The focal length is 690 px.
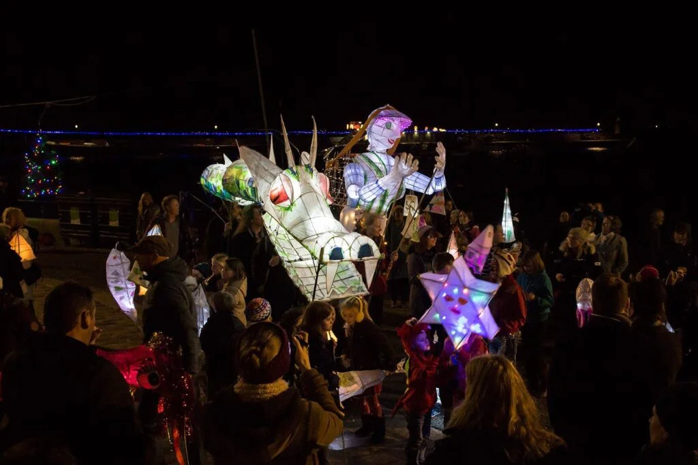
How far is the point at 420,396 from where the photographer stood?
16.9ft

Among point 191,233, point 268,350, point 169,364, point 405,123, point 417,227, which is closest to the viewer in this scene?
point 268,350

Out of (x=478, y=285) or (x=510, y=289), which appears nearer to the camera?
(x=478, y=285)

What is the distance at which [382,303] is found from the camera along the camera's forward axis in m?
8.66

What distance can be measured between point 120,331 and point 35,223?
10.9 metres

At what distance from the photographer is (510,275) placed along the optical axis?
649 cm

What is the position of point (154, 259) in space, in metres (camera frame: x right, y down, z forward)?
(-1.34, 0.19, 4.77)

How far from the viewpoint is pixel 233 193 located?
7.54 m

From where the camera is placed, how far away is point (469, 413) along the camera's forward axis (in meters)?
2.70

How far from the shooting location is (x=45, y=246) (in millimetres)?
17891

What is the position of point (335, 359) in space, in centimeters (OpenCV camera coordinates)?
(-11, 104, 566)

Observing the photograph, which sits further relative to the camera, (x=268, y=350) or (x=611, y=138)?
(x=611, y=138)

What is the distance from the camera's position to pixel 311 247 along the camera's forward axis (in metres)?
5.99

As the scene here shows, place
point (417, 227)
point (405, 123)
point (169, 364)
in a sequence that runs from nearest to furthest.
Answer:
1. point (169, 364)
2. point (405, 123)
3. point (417, 227)

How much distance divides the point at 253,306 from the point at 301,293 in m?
1.57

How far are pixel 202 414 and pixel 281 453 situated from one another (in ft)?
1.29

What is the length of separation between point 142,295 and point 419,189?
3.61 m

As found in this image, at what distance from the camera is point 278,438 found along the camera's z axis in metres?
2.87

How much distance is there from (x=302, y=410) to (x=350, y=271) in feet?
10.8

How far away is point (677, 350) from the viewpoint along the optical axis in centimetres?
402

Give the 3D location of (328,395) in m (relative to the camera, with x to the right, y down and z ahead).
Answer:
(-0.10, 0.79, 3.36)

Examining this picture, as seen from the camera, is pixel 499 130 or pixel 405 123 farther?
pixel 499 130

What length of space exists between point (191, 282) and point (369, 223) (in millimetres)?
2289
